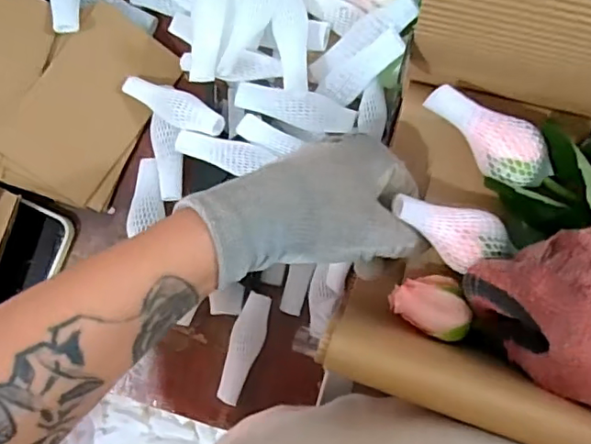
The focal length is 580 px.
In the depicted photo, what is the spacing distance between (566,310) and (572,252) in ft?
0.092

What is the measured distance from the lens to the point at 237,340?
0.439 metres

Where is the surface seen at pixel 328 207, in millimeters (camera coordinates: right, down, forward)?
(16, -7, 290)

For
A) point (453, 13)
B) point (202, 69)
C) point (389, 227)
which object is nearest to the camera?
point (453, 13)

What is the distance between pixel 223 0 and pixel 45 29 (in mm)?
139

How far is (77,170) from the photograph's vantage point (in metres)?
0.454

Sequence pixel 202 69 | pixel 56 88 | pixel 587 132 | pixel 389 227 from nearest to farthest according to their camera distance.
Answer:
pixel 389 227
pixel 587 132
pixel 202 69
pixel 56 88

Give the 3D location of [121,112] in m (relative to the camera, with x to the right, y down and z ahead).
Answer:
(-0.137, -0.086, 0.457)

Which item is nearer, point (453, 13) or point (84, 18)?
point (453, 13)

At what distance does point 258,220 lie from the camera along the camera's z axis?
27.5 centimetres

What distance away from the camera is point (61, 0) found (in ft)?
1.401

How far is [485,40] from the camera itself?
26.9cm

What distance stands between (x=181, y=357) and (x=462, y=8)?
330 millimetres

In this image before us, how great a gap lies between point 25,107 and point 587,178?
389 mm

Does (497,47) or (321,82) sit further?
(321,82)

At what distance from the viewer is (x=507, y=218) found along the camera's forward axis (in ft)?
1.101

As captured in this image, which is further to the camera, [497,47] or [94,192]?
[94,192]

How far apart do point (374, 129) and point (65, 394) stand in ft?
0.890

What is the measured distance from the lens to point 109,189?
461mm

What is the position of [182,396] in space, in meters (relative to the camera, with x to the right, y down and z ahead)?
(-0.089, 0.138, 0.457)

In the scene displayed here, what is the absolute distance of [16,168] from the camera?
1.450 feet

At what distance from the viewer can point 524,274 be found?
265 mm
